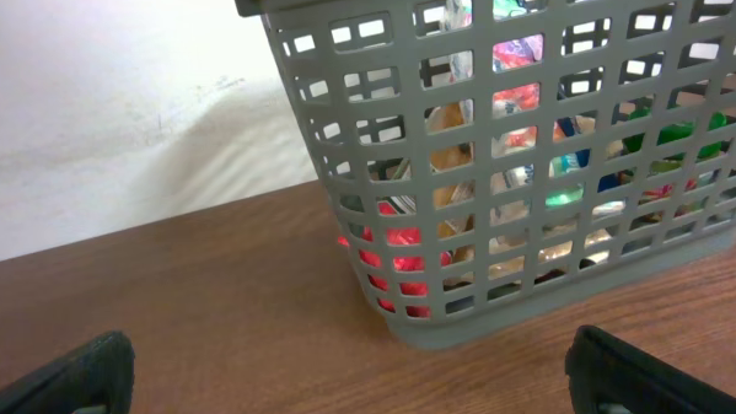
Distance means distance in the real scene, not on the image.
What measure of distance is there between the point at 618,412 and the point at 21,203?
2.337 feet

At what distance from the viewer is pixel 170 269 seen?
476mm

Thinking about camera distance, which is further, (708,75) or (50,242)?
(50,242)

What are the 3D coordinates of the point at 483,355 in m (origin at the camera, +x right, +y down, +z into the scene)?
(0.086, 0.111, 0.294)

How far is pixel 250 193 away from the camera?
62.0 cm

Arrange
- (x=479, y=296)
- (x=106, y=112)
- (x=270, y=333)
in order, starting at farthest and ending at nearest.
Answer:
(x=106, y=112), (x=270, y=333), (x=479, y=296)

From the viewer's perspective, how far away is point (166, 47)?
1.671ft

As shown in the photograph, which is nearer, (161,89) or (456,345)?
(456,345)

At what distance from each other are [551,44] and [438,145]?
70mm

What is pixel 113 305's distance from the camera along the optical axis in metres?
0.431

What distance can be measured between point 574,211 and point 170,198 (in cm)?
54.8

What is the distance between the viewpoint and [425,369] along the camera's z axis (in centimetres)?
29.4

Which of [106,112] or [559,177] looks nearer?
[559,177]

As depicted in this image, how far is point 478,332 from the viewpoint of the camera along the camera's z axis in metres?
0.304

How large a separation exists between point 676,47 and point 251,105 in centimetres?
48.7

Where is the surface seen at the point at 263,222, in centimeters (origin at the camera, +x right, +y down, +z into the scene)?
(-14.1, 2.2, 53.8)

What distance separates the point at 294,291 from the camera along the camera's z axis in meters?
0.400

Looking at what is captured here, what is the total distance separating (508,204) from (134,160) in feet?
1.723

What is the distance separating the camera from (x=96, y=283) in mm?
478

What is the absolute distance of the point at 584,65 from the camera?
7.76 inches

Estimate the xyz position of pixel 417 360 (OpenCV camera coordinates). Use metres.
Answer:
(0.037, 0.117, 0.301)

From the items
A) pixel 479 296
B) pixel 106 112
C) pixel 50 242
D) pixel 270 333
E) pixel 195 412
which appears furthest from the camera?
pixel 50 242

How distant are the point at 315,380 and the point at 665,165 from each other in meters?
0.292
